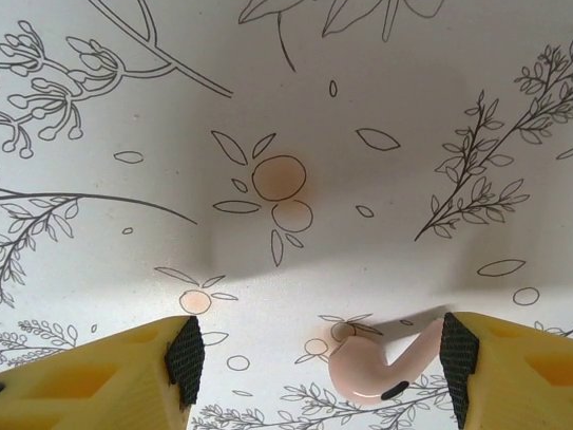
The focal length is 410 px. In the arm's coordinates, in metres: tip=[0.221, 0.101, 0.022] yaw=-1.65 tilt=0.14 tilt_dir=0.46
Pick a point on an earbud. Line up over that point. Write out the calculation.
Earbud: pixel (362, 376)
Spot straight below the gripper: (325, 297)
Error right in the image ≈ 0.009 m
Error up in the image ≈ -0.018 m
Image right, in the arm's axes = (cos(yaw), sin(yaw)) = (cos(-1.65), sin(-1.65)) = (-0.079, -0.997)
Image up, in the arm's axes = (-sin(yaw), cos(yaw)) = (0.997, -0.079)
Move = error right · image right + error up · image up = 0.009 · (-0.079, -0.997) + (-0.018) · (0.997, -0.079) = (-0.019, -0.008) m
Target = tip + move = (0.221, 0.101) + (-0.019, -0.008) = (0.202, 0.093) m
Distance to move = √((-0.019)² + (-0.008)²) = 0.021 m
Lined up already (within 0.02 m)? 0.021 ≥ 0.02, so no
